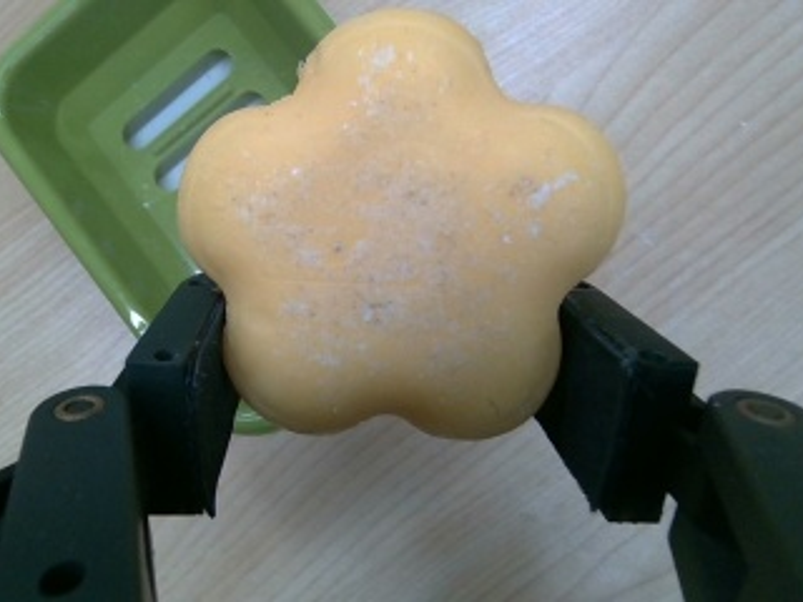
**Question:** In this photo, would you say the green dish at 116,81 is down or up from the flower-shaped soap at 402,204?
**Answer:** up

**Question:** Toward which side of the frame must the flower-shaped soap at 402,204 be moved to get to the green dish at 116,81? Say left or right.
**Answer:** left

**Question:** Based on the image, is the flower-shaped soap at 402,204 more than 8 centimeters across? Return a boolean.
**Answer:** False

**Question:** The flower-shaped soap at 402,204 is fixed. To meet it, should the green dish at 116,81 go farther from the camera or closer to the camera? Reply with one of those two words.
**Answer:** closer

